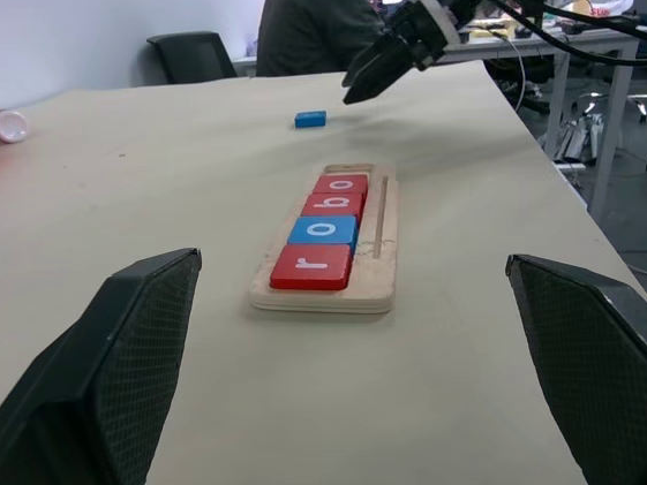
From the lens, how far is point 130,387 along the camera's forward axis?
0.06 metres

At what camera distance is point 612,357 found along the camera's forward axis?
0.07 meters

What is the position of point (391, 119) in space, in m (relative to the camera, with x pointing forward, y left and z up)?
(0.432, -0.065, 0.118)

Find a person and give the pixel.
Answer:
(316, 24)

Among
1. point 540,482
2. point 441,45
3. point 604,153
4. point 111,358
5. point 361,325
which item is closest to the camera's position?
point 111,358

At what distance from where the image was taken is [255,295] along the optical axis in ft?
0.59

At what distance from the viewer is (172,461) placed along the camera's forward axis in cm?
9.1

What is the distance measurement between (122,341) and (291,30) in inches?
39.22

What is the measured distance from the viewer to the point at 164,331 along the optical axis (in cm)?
7.7

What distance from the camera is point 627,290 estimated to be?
0.07 m

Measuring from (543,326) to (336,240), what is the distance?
0.407ft

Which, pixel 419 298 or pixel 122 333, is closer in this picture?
pixel 122 333

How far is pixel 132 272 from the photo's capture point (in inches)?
3.05

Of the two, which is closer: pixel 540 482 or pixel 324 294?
pixel 540 482

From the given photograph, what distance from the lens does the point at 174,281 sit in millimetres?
83

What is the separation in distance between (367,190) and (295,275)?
0.10 m

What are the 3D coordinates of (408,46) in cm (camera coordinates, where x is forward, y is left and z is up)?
(36.7, -7.0, 16.0)

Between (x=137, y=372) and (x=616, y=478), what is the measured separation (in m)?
0.07
